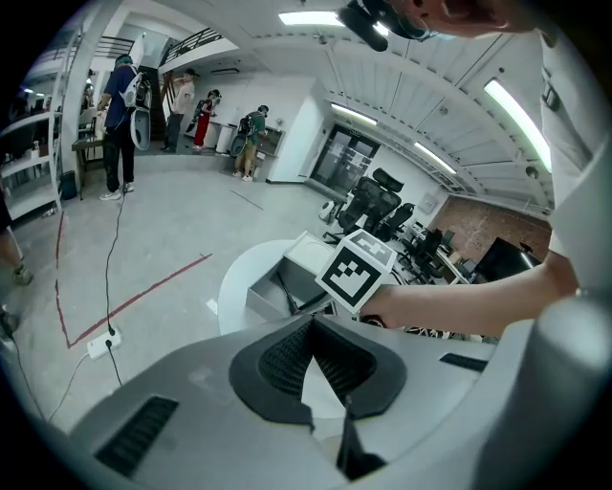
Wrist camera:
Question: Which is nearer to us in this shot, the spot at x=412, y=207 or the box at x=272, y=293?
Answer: The closer one is the box at x=272, y=293.

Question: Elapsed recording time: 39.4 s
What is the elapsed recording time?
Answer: 39.4 s

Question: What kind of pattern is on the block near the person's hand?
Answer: Black and white square marker patterns

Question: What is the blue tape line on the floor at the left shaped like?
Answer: The line is red, and it forms a corner.

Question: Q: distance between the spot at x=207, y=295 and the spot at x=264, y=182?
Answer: Close to 306 cm.

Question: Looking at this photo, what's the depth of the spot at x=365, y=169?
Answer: 424 cm, roughly.

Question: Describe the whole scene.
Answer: A wide fisheye view shows a large indoor workspace with a pale floor, bright ceiling lights and a gripper in the foreground. A person's arm reaches in from the right near a block with printed markers and an open grey container on a round white surface. Several people stand in the background on the left, and black office chairs and equipment are on the right.

